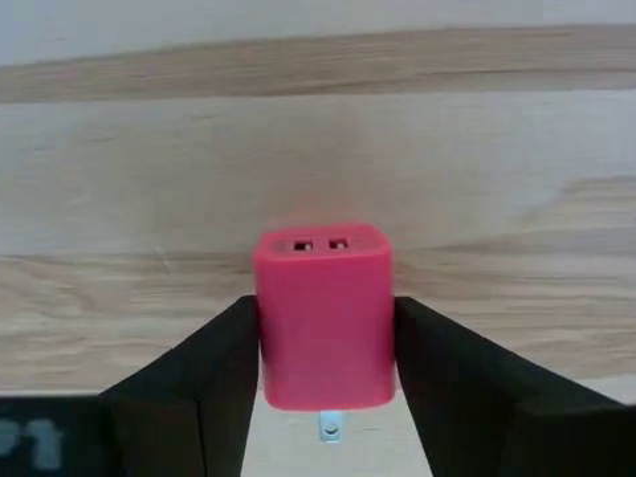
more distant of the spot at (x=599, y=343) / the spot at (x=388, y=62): The spot at (x=599, y=343)
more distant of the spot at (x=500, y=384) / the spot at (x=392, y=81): The spot at (x=392, y=81)
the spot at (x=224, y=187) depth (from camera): 13 cm
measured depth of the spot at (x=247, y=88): 12 cm
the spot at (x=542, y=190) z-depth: 13 cm
